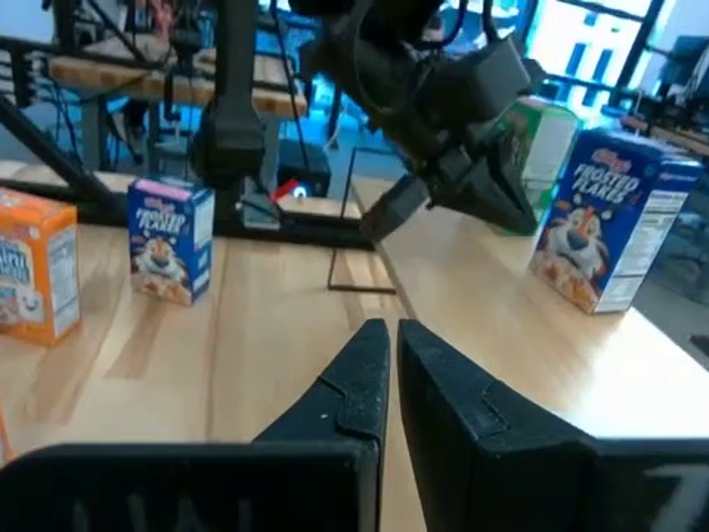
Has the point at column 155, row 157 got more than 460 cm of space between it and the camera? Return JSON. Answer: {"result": false}
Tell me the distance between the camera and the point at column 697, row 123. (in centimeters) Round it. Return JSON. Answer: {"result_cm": 332}
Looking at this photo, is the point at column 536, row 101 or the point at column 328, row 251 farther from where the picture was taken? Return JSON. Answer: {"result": "point at column 328, row 251"}
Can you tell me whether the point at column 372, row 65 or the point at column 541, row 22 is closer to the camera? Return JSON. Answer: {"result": "point at column 372, row 65"}
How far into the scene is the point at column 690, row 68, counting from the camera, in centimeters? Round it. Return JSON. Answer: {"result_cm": 351}
